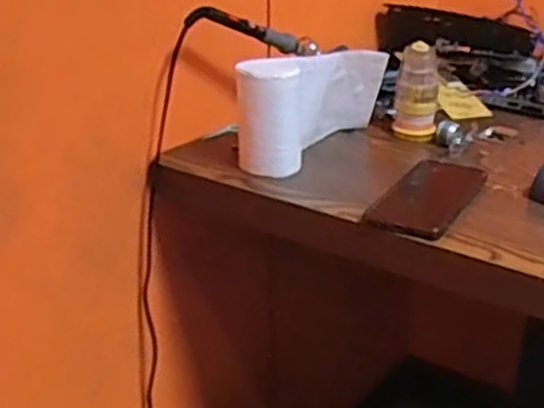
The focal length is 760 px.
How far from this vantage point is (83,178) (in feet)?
2.415

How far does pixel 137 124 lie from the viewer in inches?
30.13

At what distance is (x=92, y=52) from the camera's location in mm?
711

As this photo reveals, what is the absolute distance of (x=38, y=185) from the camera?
69.8 centimetres

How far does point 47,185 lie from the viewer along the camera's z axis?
27.80 inches

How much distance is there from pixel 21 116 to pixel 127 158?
12.4 cm

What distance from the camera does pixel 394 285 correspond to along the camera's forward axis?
3.903 feet

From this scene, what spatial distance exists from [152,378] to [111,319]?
103 mm

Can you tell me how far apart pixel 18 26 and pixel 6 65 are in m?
0.032

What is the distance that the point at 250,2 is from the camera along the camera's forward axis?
0.846m

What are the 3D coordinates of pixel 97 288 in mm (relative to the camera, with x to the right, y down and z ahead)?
(-167, 85, 786)

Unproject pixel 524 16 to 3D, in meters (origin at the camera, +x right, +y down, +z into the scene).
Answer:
(0.375, -0.278, 1.100)

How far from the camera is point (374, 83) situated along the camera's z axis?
85.1 centimetres

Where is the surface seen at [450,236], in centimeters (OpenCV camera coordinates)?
(15.3, 2.8, 63.3)

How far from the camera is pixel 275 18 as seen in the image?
2.919 feet
